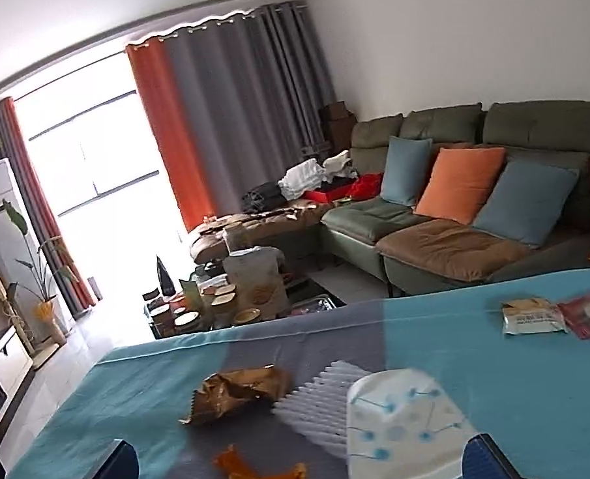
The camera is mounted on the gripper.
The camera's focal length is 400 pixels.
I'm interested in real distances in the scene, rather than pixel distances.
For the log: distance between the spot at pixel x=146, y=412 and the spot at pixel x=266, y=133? 369.7 centimetres
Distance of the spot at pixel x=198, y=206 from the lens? 375.3 centimetres
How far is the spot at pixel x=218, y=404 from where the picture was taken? 29.1 centimetres
